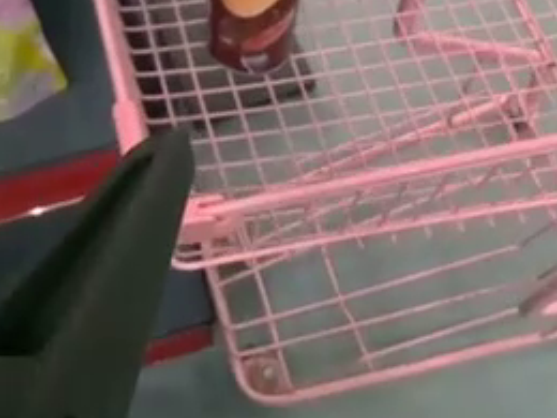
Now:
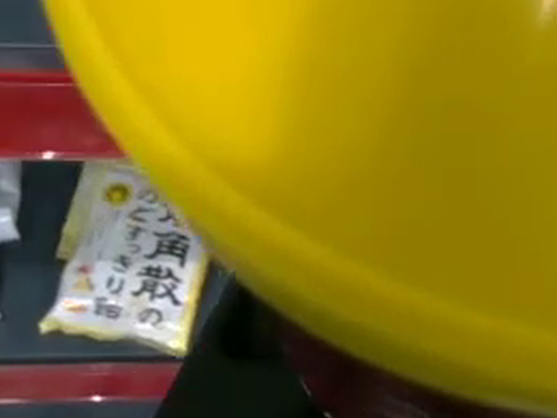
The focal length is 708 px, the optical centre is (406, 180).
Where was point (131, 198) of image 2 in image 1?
out of view
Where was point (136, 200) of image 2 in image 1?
out of view
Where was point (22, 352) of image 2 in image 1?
out of view
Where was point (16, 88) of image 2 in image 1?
out of view
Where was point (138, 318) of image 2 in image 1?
out of view
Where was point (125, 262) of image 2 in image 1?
out of view
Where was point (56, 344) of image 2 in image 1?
out of view
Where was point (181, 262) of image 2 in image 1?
out of view
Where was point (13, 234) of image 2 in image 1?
out of view
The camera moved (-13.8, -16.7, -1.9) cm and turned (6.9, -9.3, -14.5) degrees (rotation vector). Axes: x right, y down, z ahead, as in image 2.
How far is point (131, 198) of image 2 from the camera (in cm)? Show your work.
In image 1: out of view, so can't triangulate
Depth by eye ≈ 68.3 cm
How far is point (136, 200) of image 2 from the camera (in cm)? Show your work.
In image 1: out of view, so can't triangulate
Depth by eye ≈ 68.3 cm
